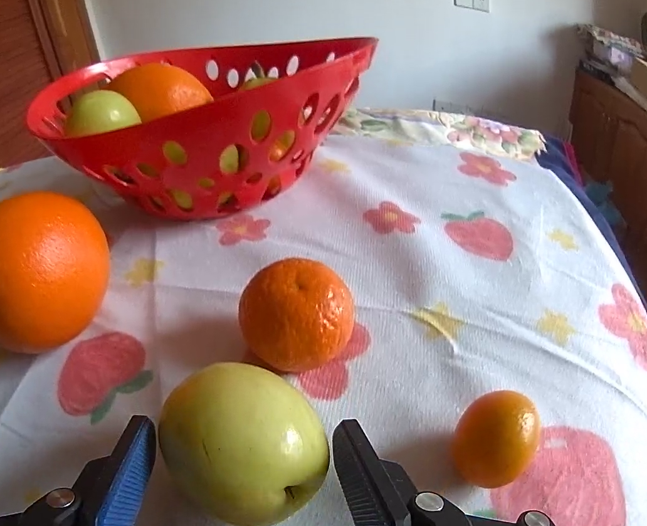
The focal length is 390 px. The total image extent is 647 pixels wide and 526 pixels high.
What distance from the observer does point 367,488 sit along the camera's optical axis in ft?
0.26

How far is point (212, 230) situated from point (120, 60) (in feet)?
0.69

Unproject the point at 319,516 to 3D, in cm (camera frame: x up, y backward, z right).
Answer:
(-8.6, -11.2, 0.2)

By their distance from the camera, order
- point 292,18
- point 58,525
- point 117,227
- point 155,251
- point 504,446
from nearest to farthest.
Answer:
point 58,525
point 504,446
point 155,251
point 117,227
point 292,18

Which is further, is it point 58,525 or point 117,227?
point 117,227

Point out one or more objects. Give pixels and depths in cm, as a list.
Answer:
- small oval kumquat [498, 437]: 10.9 cm
- bumpy mandarin [297, 313]: 13.7 cm
- glossy green apple [244, 442]: 9.0 cm

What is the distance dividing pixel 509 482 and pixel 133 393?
0.516ft

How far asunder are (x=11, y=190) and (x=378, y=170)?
1.256ft

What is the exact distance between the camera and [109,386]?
0.484ft

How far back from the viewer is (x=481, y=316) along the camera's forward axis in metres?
0.18

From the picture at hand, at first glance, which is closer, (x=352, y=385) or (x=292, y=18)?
(x=352, y=385)

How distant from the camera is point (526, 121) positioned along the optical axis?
1799 millimetres

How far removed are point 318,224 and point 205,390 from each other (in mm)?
156

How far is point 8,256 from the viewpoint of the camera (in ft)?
0.39

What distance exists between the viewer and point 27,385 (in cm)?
14.3

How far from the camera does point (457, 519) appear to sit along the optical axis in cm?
6.6

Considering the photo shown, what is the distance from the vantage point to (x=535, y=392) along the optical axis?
15.1 cm

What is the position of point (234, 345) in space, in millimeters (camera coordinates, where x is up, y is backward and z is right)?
(-37, -168, -40)
